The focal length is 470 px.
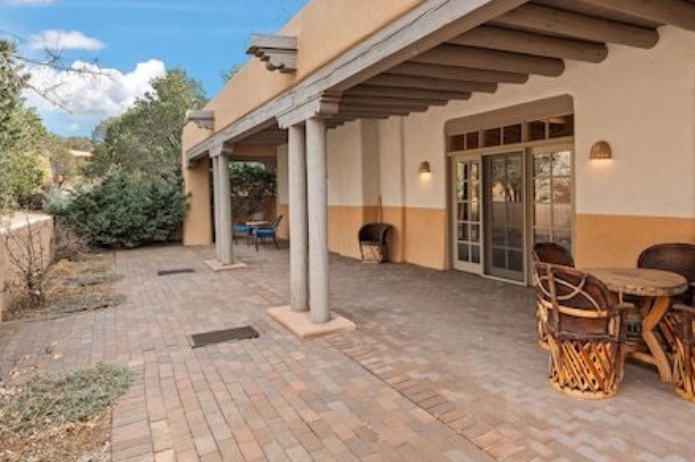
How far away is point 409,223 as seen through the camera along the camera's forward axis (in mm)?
9214

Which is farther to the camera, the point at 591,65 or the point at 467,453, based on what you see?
the point at 591,65

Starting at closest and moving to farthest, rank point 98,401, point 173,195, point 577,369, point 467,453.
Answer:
point 467,453 < point 577,369 < point 98,401 < point 173,195

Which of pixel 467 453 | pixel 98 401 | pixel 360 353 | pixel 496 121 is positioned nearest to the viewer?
pixel 467 453

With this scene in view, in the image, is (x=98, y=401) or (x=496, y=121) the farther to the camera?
(x=496, y=121)

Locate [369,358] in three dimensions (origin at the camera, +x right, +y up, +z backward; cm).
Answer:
(21, -111, -425)

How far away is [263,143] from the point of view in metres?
12.1

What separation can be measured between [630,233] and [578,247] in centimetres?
74

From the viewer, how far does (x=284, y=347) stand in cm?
472

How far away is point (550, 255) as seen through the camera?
4499 mm

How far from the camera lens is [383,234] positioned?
31.1 feet

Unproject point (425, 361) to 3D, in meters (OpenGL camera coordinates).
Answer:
(0.67, -1.10, -4.07)

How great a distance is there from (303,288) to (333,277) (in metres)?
2.43

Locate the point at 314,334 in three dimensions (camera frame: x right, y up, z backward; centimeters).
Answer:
(-31, -104, -498)

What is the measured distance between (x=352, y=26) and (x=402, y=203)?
5510mm

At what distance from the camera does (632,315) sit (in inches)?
159

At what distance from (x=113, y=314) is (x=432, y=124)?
564cm

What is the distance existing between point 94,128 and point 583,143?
105ft

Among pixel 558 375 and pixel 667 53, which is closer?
pixel 558 375

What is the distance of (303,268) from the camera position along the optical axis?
5734 mm

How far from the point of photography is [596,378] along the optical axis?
3.13 meters

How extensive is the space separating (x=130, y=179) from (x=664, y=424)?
14320mm

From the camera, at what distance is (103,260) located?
11840 mm
